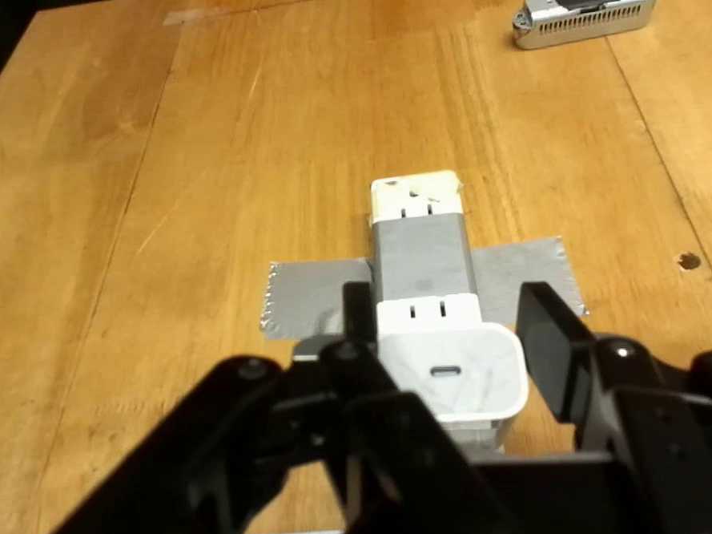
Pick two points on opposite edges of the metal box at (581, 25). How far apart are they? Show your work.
True size ≈ 8.9 cm
Opposite edges: (512, 25), (645, 25)
Apparent size = 645 − 512 = 133 px
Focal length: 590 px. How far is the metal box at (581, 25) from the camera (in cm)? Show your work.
Depth = focal length × true size ÷ apparent size = 590 × 8.9 ÷ 133 = 39.5 cm
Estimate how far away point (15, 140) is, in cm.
43.1
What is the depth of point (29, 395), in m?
0.293
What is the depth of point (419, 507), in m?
0.074
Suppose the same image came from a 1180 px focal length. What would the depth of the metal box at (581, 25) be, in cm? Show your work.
Depth = focal length × true size ÷ apparent size = 1180 × 8.9 ÷ 133 = 79.0 cm
